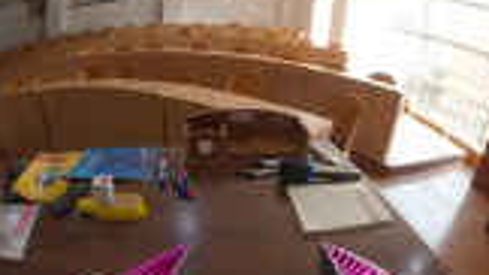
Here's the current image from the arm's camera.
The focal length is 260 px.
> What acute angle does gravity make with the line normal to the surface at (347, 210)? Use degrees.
1
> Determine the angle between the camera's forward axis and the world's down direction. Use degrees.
65
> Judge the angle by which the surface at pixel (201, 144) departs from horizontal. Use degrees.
85
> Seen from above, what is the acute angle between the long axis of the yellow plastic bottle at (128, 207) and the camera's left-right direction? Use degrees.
10
